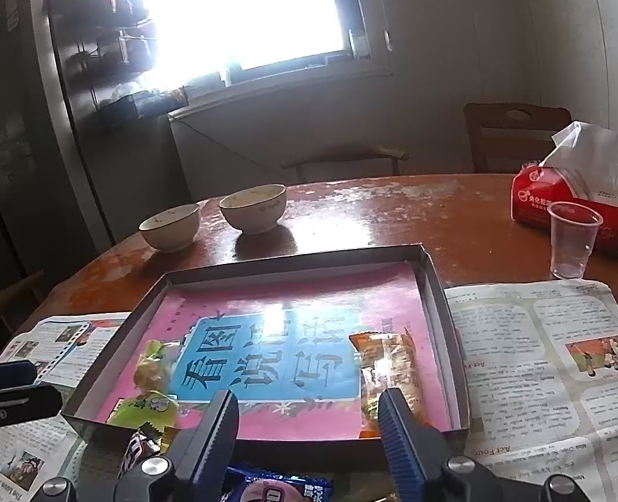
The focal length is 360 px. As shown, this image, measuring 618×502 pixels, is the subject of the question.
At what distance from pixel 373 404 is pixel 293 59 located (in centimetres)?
142.9

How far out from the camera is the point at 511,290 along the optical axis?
31.8 cm

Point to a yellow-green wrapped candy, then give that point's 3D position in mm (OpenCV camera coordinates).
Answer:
(150,364), at (-130, 89, 257)

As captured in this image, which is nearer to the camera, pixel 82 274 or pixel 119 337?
pixel 119 337

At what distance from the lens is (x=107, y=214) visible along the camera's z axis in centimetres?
97.9

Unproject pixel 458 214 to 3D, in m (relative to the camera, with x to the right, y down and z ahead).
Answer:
(0.234, -0.064, 0.522)

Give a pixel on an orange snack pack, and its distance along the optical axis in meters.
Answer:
[389, 369], 0.215 meters

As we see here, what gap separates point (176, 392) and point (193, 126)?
135.7 cm

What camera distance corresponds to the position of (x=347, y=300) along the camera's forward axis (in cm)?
33.7

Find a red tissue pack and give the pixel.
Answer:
(568, 196)

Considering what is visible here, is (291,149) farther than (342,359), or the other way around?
(291,149)

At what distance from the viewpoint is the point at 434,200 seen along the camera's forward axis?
0.592 m

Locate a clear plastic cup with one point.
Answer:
[572,240]

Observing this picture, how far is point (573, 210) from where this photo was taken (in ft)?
1.044

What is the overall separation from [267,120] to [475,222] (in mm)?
1078

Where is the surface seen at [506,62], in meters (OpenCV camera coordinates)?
(0.760, -0.779, 1.097)

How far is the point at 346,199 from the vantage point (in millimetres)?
663

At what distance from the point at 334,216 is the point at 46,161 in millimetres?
870

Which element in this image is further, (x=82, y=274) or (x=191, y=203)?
(x=191, y=203)

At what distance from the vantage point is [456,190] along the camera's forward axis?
623 millimetres

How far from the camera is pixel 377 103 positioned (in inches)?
49.71

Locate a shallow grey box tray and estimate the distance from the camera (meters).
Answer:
[448,329], 0.241 meters
